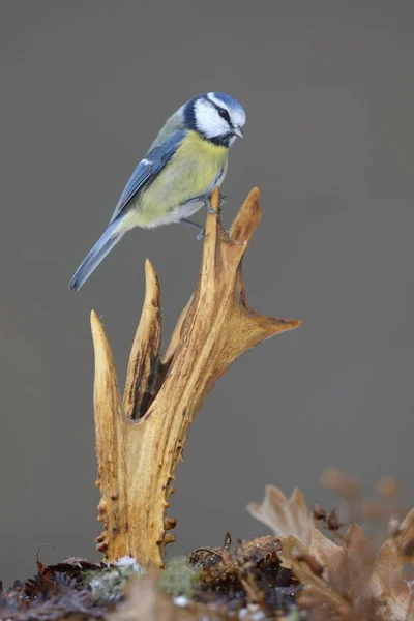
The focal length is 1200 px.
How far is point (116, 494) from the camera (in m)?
0.49
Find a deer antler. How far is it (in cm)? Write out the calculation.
Pixel: (169, 387)
Endpoints: (107, 558), (256, 188)
Apparent size = √((256 − 107)² + (558 − 188)²) = 399 px
True size ≈ 16.7 cm
Distance from the camera = focal length × true size ÷ apparent size = 1200 × 16.7 ÷ 399 = 50.2 cm
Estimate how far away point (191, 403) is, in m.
0.50
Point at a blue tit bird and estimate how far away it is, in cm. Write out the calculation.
Pixel: (173, 173)
Endpoints: (74, 289), (235, 100)
Apparent size = √((235 − 74)² + (289 − 100)²) = 248 px
True size ≈ 12.4 cm
Distance from the camera = focal length × true size ÷ apparent size = 1200 × 12.4 ÷ 248 = 60.0 cm
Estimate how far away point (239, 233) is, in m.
0.54
